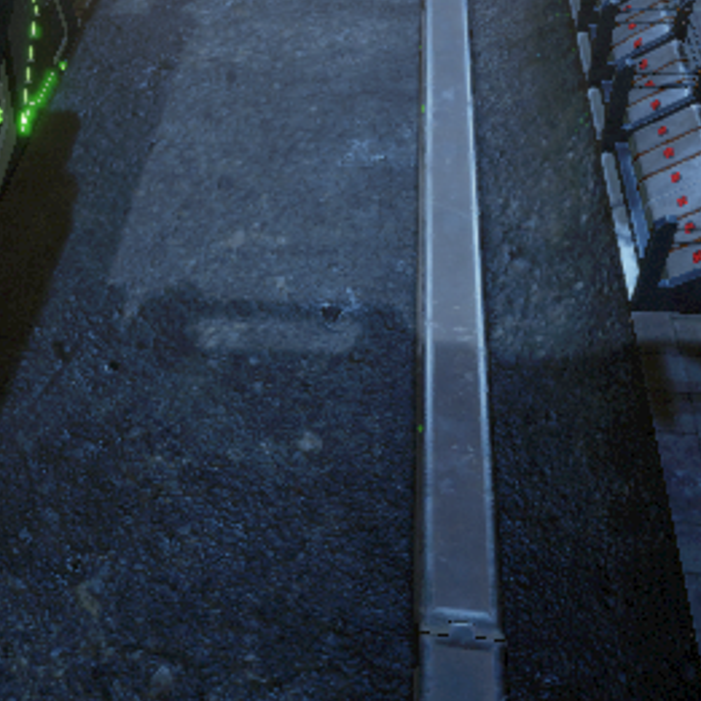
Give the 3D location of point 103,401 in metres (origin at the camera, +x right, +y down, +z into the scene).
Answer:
(-2.84, 0.52, 9.79)

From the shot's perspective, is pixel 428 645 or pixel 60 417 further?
pixel 60 417

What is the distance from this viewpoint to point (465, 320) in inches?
367

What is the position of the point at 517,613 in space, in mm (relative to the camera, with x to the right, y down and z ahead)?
(1430, 2245, 8334)

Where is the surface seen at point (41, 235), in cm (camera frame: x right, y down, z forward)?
(-425, -161, 1131)

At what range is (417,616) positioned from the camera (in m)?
8.20

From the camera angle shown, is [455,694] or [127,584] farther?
[127,584]

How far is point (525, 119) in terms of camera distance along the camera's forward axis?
1177 cm

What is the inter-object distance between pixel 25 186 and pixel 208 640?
6.99 m

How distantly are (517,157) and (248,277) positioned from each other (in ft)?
13.0

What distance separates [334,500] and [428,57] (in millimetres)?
6528

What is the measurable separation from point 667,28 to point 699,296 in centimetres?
382

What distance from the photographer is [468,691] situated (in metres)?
7.34

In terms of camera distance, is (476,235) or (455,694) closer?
(455,694)

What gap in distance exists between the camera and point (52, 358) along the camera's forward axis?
10.1m

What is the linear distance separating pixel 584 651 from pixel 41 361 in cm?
647

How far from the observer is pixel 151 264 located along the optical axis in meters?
10.9

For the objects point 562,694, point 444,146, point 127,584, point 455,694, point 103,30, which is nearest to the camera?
point 455,694

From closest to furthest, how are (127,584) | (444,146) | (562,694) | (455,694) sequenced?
(455,694), (562,694), (127,584), (444,146)

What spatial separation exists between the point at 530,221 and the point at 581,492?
3592mm

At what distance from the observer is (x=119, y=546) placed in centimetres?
883

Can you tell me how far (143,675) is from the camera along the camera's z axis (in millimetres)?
8166

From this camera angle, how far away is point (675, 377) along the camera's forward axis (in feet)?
27.7
